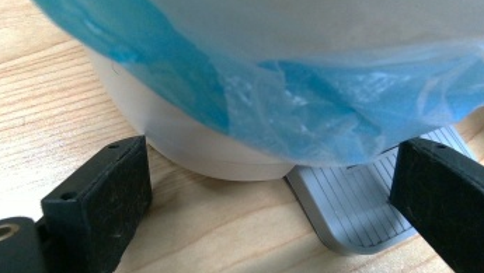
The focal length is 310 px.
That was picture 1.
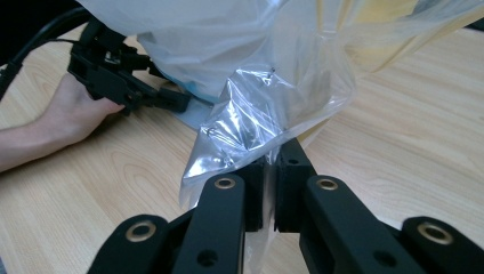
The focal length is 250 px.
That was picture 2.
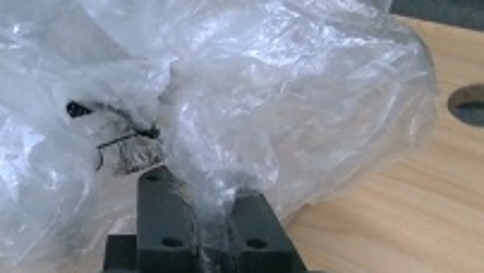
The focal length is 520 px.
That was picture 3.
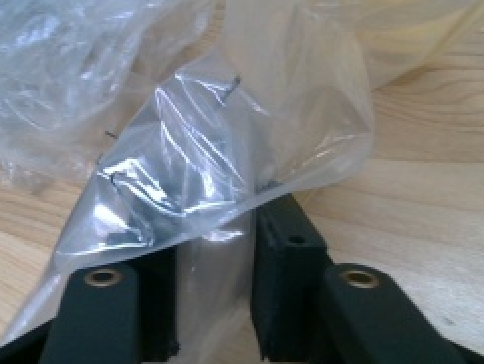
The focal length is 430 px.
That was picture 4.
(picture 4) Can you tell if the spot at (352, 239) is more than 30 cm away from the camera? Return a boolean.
false
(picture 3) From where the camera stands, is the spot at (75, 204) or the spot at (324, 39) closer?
The spot at (75, 204).
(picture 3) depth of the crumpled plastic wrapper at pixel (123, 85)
Looks like 11.5 cm.
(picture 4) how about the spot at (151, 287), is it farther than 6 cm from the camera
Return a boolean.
true
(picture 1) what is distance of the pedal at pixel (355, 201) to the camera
Estimated at 10.5 cm.
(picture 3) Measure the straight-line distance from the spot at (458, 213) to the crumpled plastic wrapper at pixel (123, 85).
About 28.3 cm apart.
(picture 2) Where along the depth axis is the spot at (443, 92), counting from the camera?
Somewhere near 29.6 cm.
